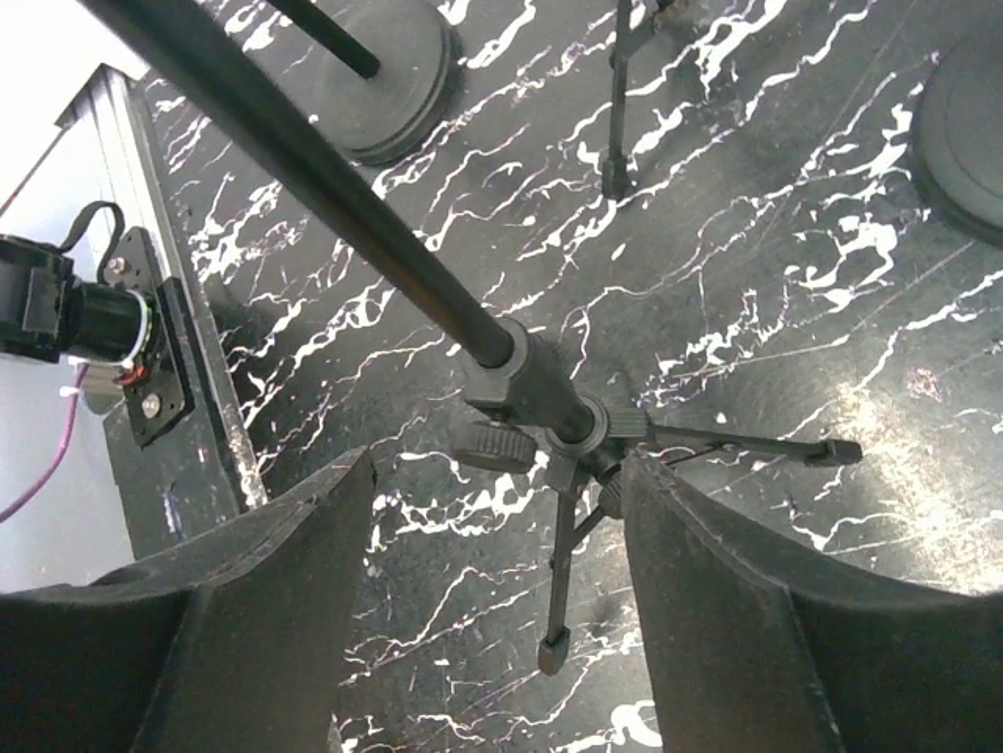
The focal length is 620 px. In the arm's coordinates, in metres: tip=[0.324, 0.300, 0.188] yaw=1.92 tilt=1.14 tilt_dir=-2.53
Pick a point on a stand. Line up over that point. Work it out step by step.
Stand: pixel (384, 87)
Where the gripper would land: (505, 465)
Gap right in the image ≈ -0.166 m
Gap up in the image ≈ 0.262 m
Image right, in the arm's axes = (cos(yaw), sin(yaw)) = (cos(1.92), sin(1.92)) = (-0.342, 0.940)
Image up, in the arm's axes = (-sin(yaw), cos(yaw)) = (-0.940, -0.342)
Move = gap right × image right + gap up × image up = -0.166 × (-0.342, 0.940) + 0.262 × (-0.940, -0.342) = (-0.190, -0.246) m
New position = tip + move = (0.324, 0.300) + (-0.190, -0.246) = (0.134, 0.054) m
Distance to move = √((-0.190)² + (-0.246)²) = 0.311 m
Lined up already (within 0.02 m)? 0.311 ≥ 0.02, so no
